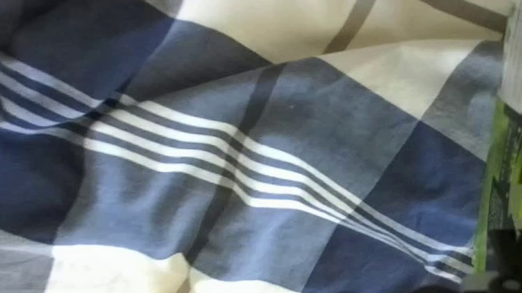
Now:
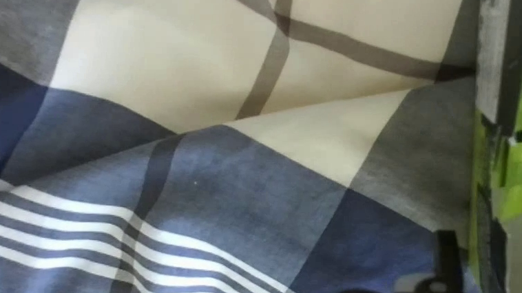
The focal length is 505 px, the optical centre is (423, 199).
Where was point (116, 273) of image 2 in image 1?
[219, 179]
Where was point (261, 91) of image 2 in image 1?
[349, 29]
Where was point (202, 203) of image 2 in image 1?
[297, 125]
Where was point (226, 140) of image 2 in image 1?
[321, 73]
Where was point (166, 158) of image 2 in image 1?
[269, 84]
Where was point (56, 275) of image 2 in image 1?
[172, 178]
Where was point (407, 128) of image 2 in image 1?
[474, 71]
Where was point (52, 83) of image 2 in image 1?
[179, 15]
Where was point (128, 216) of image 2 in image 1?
[233, 132]
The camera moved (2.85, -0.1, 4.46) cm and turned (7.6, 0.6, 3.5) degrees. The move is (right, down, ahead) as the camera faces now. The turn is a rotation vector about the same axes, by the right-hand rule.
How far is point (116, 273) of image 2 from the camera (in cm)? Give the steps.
In image 1: (219, 179)
Lens distortion: small
With the camera's turn undone = (219, 179) rotated by (-7.6, -0.6, -3.5) degrees = (213, 259)
Shift in x = 213 - 116 = 97 px
Pixels from centre = 213 - 423 = -210 px
Depth = (focal length * move right - pixels from centre * move ahead) / shift = (505 * 2.85 - (-210) * 4.46) / 97 = (1439.25 - (-936.6)) / 97 = 2375.85 / 97 = 24.5 cm
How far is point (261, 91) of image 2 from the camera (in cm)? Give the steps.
In image 1: (349, 29)
Lens distortion: small
With the camera's turn undone = (349, 29) rotated by (-7.6, -0.6, -3.5) degrees = (338, 105)
Shift in x = 338 - 261 = 77 px
Pixels from centre = 338 - 423 = -85 px
Depth = (focal length * move right - pixels from centre * move ahead) / shift = (505 * 2.85 - (-85) * 4.46) / 77 = (1439.25 - (-379.1)) / 77 = 1818.35 / 77 = 23.6 cm
